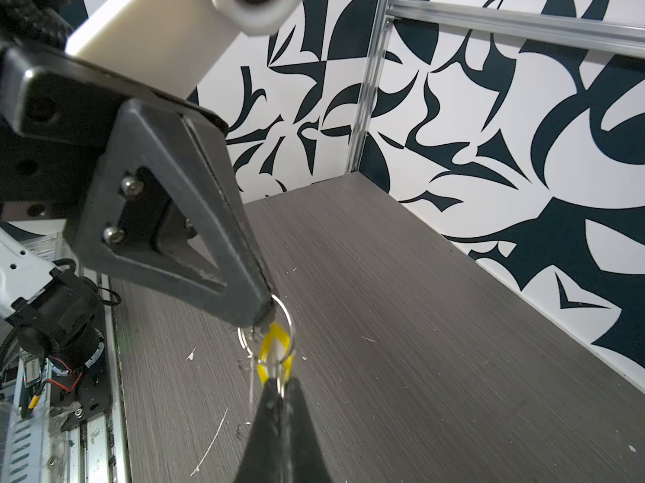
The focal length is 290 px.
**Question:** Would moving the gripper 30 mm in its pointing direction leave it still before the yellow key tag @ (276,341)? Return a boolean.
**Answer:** false

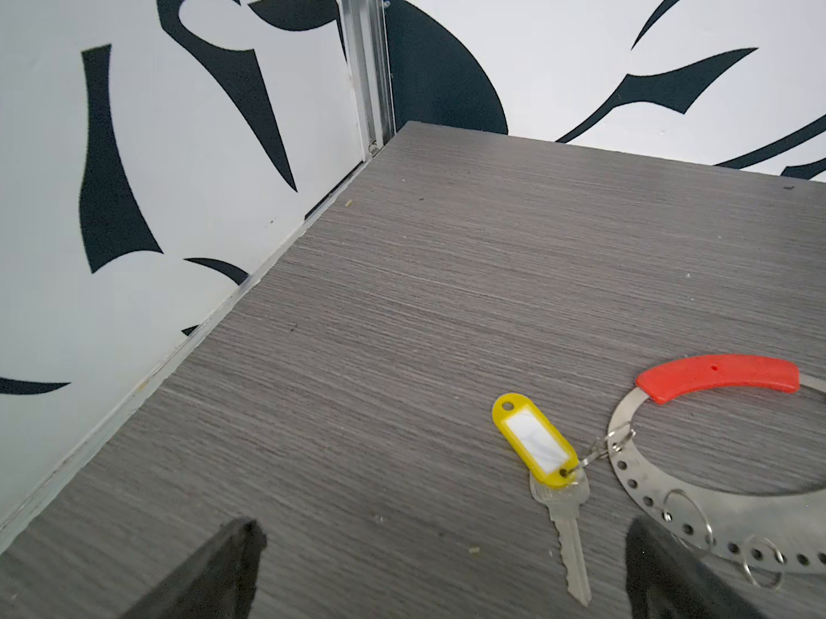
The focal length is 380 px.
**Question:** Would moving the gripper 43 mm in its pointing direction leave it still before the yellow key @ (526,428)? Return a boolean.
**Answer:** true

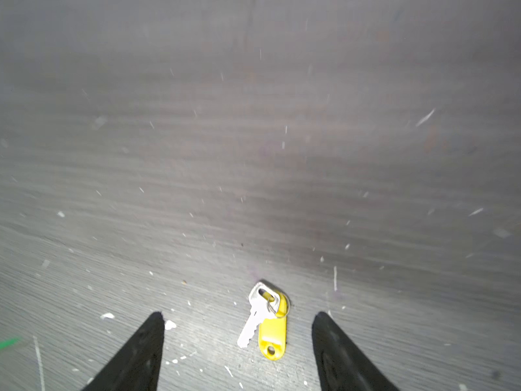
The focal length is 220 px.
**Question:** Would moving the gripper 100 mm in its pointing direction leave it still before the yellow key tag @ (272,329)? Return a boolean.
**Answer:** false

